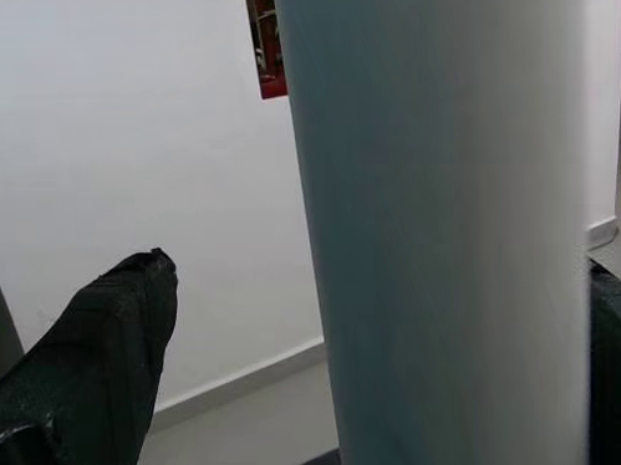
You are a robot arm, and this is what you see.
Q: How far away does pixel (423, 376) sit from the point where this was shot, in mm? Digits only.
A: 66
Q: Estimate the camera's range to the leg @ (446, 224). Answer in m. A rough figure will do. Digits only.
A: 0.06
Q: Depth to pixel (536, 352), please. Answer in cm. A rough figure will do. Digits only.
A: 7
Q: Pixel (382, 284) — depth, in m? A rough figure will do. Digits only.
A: 0.07
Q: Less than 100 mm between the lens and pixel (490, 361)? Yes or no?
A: yes
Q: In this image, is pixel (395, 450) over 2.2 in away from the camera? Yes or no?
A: yes
